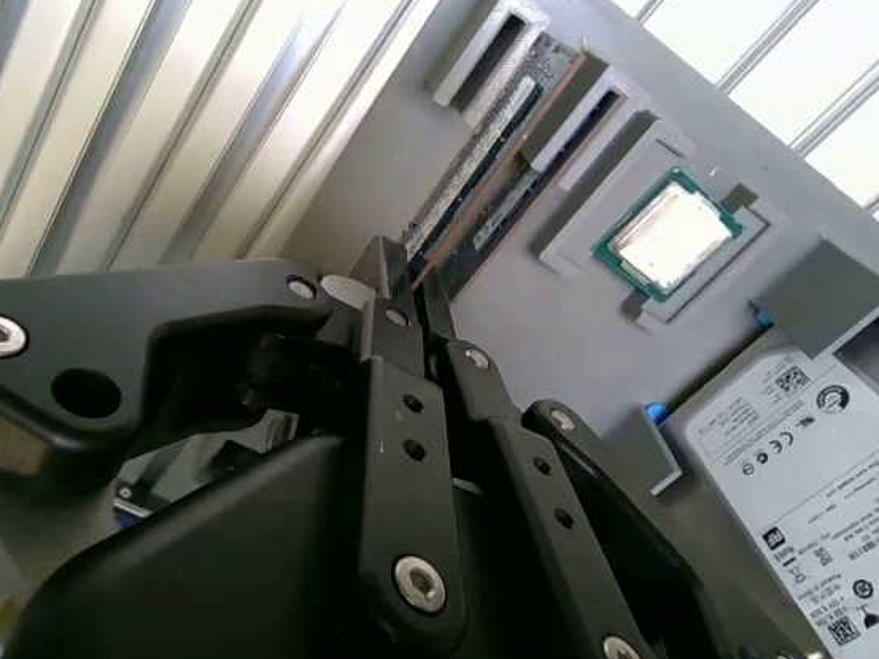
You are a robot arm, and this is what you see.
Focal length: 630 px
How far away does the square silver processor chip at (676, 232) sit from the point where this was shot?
21 cm.
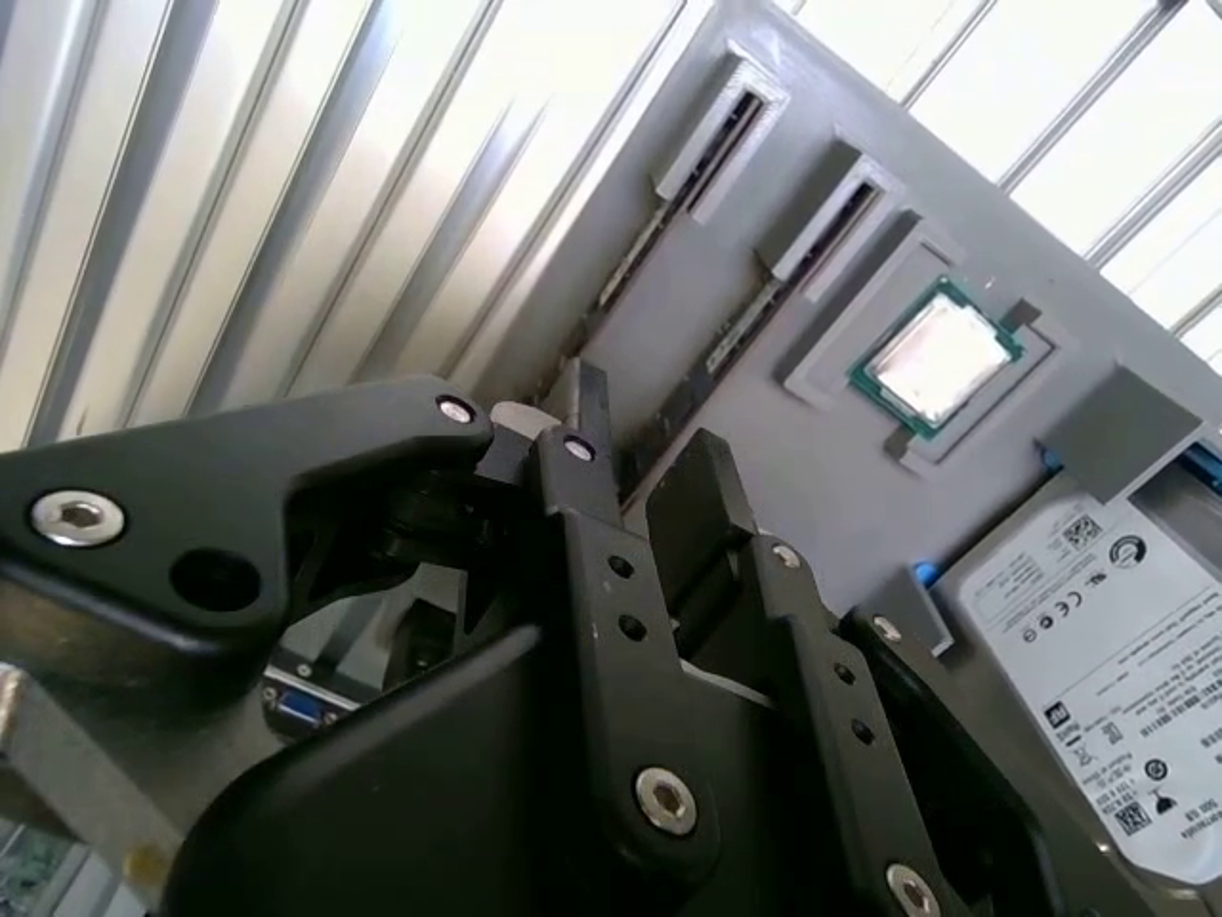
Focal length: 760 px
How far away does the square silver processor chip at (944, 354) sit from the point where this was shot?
22 cm.
